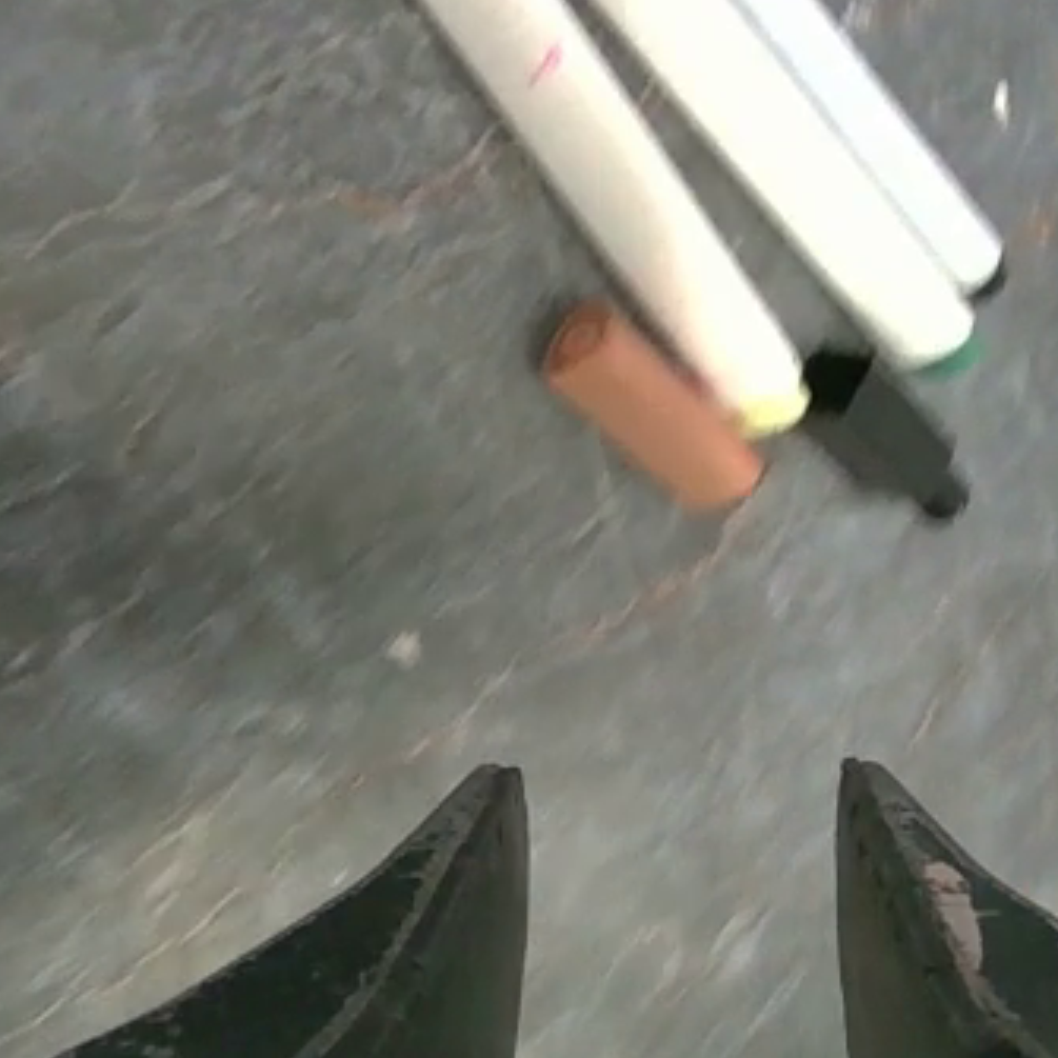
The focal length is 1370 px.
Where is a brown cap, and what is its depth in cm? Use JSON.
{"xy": [614, 377], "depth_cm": 16.7}
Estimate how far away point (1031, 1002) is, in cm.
8.4
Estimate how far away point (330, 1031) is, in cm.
8.0
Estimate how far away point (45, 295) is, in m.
0.133
